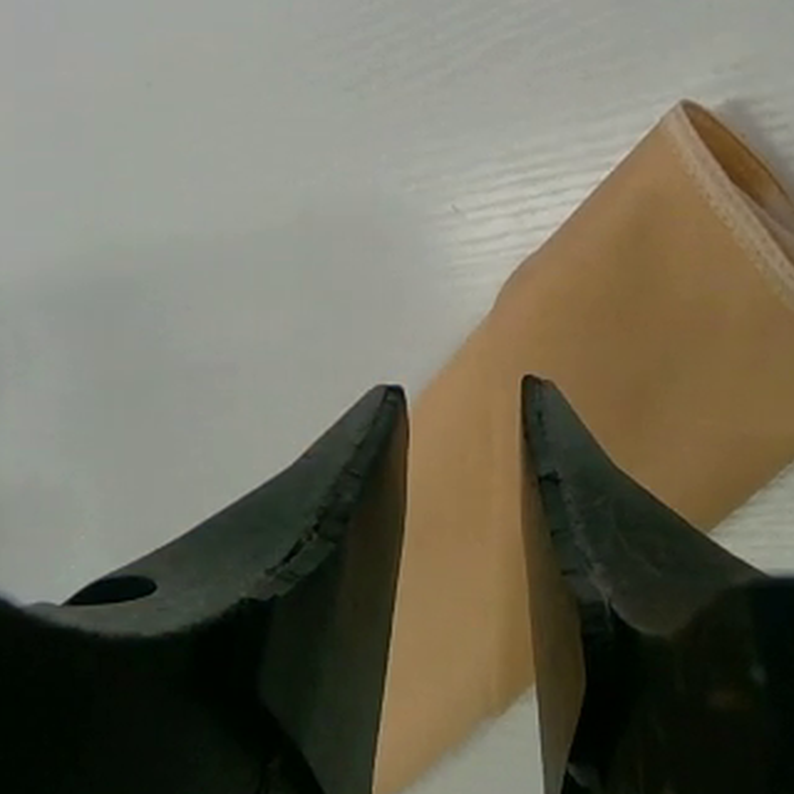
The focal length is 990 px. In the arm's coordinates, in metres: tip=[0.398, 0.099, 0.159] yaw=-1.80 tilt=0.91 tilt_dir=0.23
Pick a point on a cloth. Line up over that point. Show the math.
Cloth: at (686, 313)
Where the gripper would land: (696, 318)
Error right in the image ≈ -0.003 m
Error up in the image ≈ 0.000 m
Image right, in the arm's axes = (cos(yaw), sin(yaw)) = (cos(-1.80), sin(-1.80)) = (-0.227, -0.974)
Image up, in the arm's axes = (-sin(yaw), cos(yaw)) = (0.974, -0.227)
Move = error right × image right + error up × image up = -0.003 × (-0.227, -0.974) + 0.000 × (0.974, -0.227) = (0.001, 0.003) m
Goal = tip + move = (0.398, 0.099) + (0.001, 0.003) = (0.399, 0.102) m
Length of the move = √(0.001² + 0.003²) = 0.003 m
Lined up to begin with (within 0.02 m)? 0.003 < 0.02, so yes
